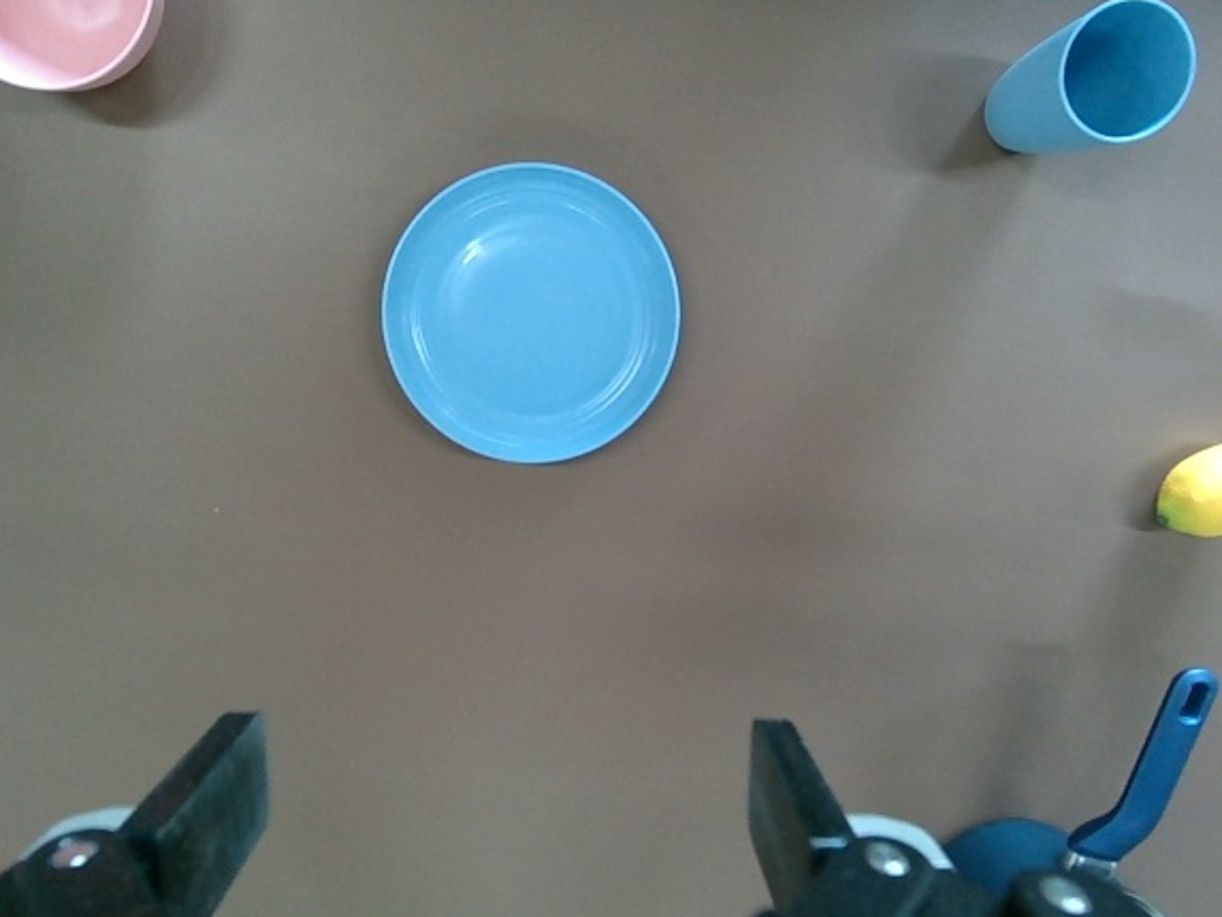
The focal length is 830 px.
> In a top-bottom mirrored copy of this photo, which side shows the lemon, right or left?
right
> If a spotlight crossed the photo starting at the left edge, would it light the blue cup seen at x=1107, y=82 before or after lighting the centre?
after
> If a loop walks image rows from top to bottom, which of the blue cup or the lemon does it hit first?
the blue cup
